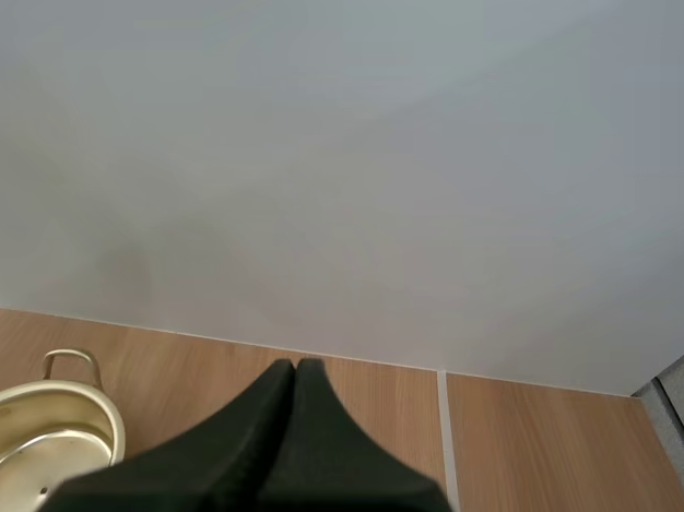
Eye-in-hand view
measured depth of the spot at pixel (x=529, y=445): 19 in
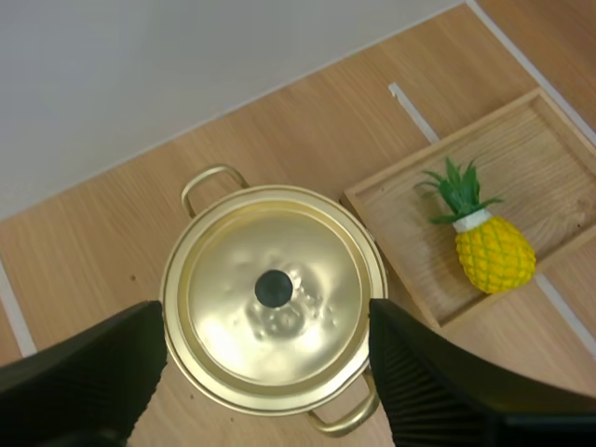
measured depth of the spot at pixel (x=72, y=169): 14 in
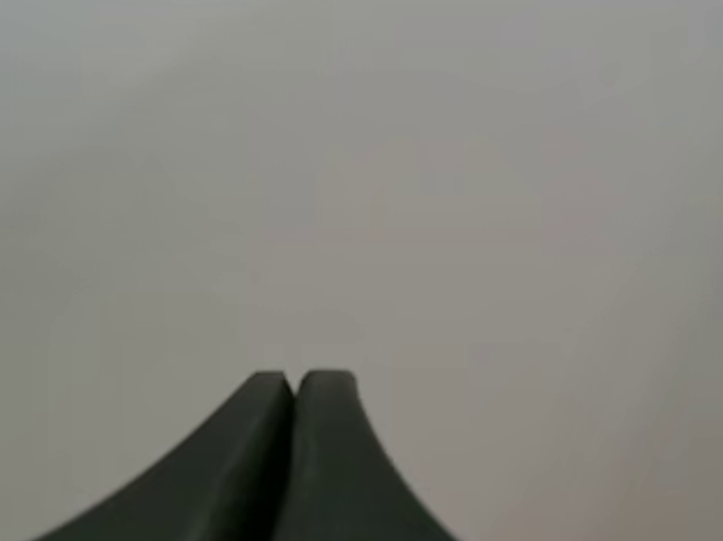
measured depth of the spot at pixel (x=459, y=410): 18 in
